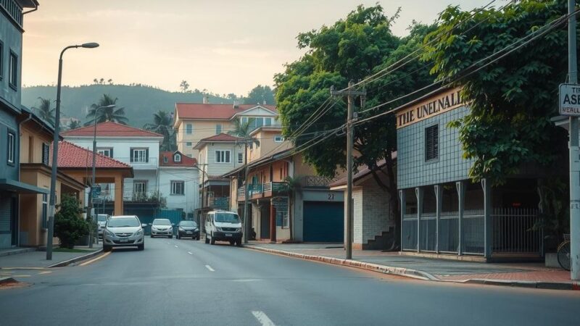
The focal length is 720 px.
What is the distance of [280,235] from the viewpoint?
169 feet

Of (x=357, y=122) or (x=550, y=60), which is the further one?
(x=357, y=122)

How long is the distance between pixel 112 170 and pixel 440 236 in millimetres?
31219

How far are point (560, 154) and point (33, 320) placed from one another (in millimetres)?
16527

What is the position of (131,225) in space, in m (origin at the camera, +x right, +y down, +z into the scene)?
(-7.61, 3.01, 34.78)

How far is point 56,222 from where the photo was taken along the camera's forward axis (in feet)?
108

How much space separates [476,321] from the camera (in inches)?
390

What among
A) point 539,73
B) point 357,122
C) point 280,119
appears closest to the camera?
point 539,73

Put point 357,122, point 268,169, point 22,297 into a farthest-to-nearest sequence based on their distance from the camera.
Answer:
point 268,169 > point 357,122 > point 22,297

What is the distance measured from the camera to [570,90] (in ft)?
51.8

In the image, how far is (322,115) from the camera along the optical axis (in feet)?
111

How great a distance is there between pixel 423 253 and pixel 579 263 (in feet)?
39.9

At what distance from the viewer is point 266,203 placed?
5816 centimetres

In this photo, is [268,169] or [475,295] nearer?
[475,295]

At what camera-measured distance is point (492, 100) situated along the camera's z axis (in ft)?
70.4

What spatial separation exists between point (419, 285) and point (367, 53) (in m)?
19.4

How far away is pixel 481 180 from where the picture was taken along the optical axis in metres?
23.0

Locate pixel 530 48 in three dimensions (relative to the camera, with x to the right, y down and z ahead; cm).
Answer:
(675, -321, 2036)

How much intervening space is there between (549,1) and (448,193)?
10720mm

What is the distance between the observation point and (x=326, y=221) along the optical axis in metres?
49.2

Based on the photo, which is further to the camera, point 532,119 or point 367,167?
point 367,167

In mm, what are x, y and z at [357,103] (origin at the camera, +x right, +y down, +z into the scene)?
(3284, -2898, 35094)

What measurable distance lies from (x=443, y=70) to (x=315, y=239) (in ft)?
93.6
